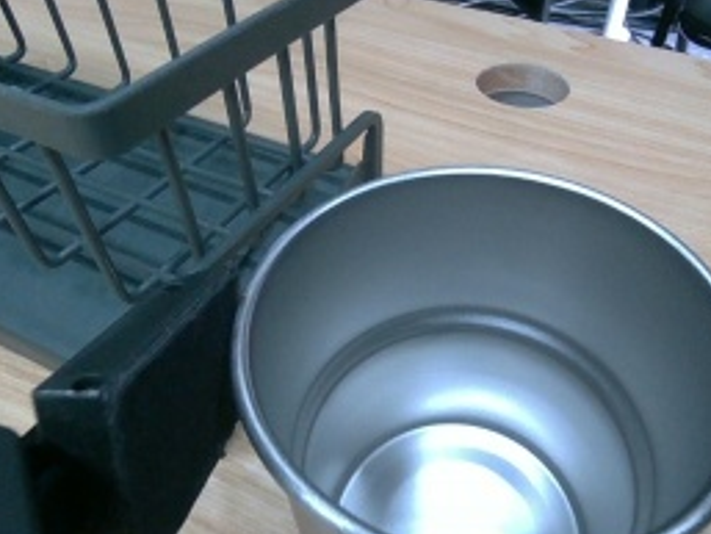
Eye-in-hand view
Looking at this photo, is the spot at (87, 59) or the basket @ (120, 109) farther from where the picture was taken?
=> The spot at (87, 59).
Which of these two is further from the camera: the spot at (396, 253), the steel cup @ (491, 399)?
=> The steel cup @ (491, 399).
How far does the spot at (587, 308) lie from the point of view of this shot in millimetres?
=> 111 mm.
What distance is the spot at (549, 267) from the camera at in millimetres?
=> 114 mm.
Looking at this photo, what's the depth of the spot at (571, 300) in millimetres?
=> 114 mm.
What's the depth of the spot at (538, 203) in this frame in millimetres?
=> 106 mm.
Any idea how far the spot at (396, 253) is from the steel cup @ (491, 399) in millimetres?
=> 45 mm.
